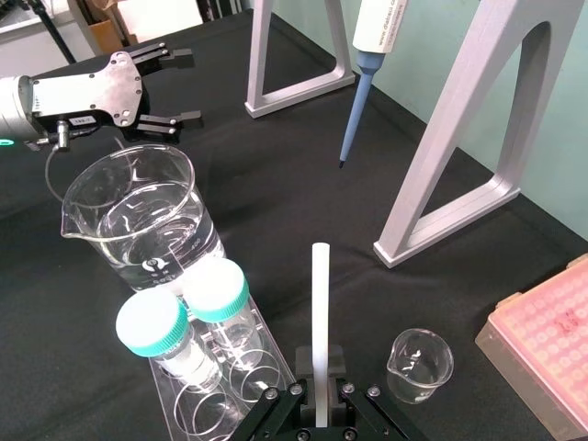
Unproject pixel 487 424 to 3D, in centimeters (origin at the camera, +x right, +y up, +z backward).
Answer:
(13.1, -13.8, -24.8)

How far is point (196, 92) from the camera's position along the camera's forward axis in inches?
21.32

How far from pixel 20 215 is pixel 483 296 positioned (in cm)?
49.5

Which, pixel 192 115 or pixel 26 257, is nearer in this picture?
pixel 192 115

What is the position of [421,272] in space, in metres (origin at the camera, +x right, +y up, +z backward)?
(0.111, -0.041, -0.325)

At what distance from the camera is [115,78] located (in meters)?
0.333

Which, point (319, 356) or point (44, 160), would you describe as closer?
point (319, 356)

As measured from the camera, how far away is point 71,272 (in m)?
0.357

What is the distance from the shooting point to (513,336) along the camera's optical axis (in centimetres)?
23.6

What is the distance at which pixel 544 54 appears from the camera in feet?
0.744

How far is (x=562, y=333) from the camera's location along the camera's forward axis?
0.761 feet

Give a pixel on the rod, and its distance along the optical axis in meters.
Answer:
[319,304], 0.155 meters

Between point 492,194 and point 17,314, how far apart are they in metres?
0.467

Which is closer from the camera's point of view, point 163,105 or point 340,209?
point 340,209

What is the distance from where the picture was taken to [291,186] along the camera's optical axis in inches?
15.95

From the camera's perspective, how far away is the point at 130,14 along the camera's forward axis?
140.7 centimetres

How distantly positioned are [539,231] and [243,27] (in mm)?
594

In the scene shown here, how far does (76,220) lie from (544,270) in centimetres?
37.8
